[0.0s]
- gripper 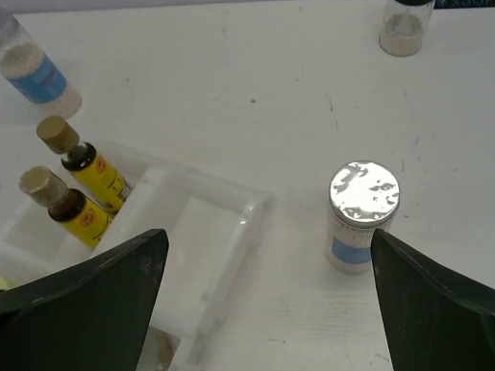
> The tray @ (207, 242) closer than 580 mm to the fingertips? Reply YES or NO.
YES
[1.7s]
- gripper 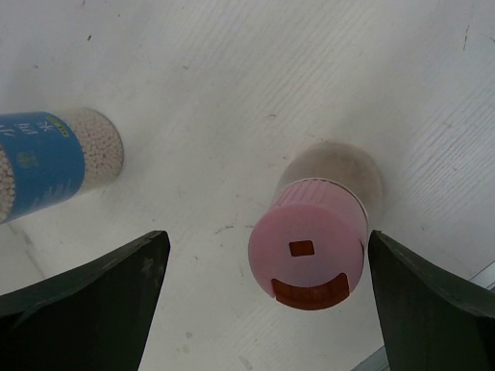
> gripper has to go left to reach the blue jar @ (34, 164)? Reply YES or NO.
YES
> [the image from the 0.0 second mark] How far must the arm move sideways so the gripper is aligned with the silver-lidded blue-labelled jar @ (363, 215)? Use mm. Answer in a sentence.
The sideways correction needed to align the end effector with the silver-lidded blue-labelled jar @ (363, 215) is 68 mm to the right.
